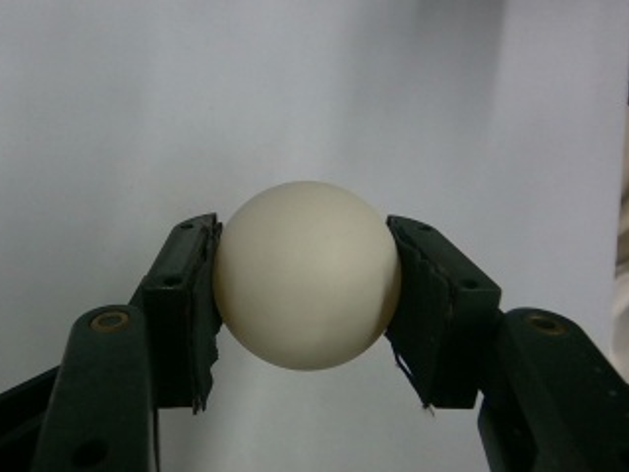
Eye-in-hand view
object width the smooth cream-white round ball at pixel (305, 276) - 0.03 m
